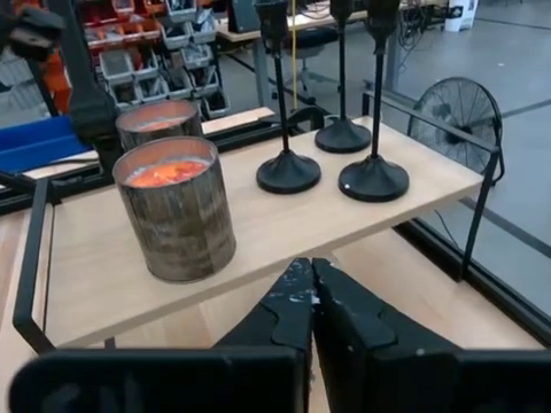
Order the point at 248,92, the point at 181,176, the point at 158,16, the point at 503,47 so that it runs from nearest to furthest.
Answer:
the point at 181,176 → the point at 158,16 → the point at 248,92 → the point at 503,47

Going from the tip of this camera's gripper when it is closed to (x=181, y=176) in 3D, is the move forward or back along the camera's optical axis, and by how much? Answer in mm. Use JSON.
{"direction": "forward", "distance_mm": 167}

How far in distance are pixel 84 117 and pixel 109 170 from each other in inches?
4.41

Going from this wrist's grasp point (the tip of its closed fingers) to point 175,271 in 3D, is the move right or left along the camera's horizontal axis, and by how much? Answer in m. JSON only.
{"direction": "left", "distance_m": 0.085}

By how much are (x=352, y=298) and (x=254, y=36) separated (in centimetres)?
254.9

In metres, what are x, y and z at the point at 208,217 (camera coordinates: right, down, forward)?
(-0.048, 0.008, 0.265)

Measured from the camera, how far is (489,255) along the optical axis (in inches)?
69.09

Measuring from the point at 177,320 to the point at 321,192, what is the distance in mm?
235

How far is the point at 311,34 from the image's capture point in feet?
10.84

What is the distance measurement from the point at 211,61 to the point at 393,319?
8.555 feet

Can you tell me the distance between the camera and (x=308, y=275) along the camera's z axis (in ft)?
0.29

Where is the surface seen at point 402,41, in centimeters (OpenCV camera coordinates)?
(120.7, -156.9, 354.5)

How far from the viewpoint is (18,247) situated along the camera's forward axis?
0.58m

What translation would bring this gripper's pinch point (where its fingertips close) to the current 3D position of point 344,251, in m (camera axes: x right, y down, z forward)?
(0.086, 0.043, 0.401)

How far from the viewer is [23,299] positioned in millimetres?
239

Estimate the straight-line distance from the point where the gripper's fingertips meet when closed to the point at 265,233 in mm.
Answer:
219

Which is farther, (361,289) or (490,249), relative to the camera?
(490,249)

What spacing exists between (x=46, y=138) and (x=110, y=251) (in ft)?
8.13

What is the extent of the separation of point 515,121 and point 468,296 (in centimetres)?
301.4

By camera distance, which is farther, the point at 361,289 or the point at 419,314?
the point at 419,314

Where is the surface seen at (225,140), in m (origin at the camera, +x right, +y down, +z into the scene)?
(-0.109, -0.143, 0.804)

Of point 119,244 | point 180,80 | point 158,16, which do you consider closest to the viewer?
point 119,244

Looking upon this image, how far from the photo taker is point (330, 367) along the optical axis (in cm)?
8.0

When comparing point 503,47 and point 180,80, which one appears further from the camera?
point 503,47

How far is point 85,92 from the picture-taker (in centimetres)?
62.5

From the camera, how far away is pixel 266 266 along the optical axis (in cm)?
29.6

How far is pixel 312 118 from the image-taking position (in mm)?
844
